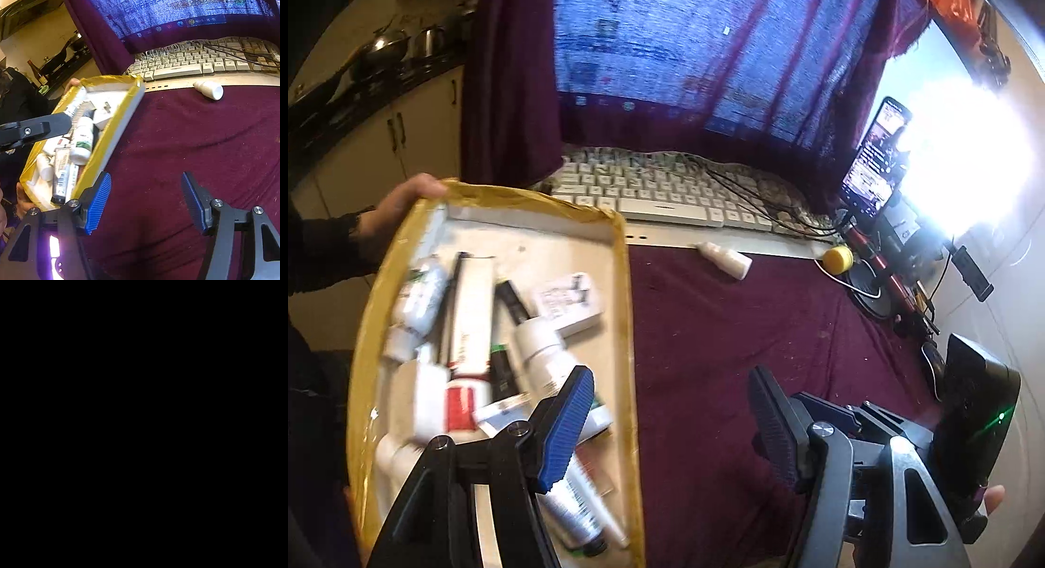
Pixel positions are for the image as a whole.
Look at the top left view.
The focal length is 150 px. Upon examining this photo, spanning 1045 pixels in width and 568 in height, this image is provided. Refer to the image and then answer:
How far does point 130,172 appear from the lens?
0.202 metres

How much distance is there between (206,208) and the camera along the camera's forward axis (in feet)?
0.226

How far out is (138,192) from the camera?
0.581 ft

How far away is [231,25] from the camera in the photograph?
0.679 ft

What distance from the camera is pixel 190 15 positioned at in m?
0.230

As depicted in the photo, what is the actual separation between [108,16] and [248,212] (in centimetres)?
44.5

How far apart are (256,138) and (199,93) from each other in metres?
0.132

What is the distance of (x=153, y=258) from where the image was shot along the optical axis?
11.7 centimetres

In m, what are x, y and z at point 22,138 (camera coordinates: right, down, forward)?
(-0.086, 0.000, 0.081)

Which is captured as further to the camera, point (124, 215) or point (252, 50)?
point (252, 50)

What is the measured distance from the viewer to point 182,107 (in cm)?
23.5

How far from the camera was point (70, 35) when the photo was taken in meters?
1.068

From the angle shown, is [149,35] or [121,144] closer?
[121,144]

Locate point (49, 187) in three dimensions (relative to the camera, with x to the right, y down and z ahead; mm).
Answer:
(-180, 95, 241)

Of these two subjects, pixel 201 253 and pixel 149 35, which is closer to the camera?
pixel 201 253

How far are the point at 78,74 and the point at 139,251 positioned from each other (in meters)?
1.127

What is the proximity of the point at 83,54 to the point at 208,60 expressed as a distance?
46.83 inches
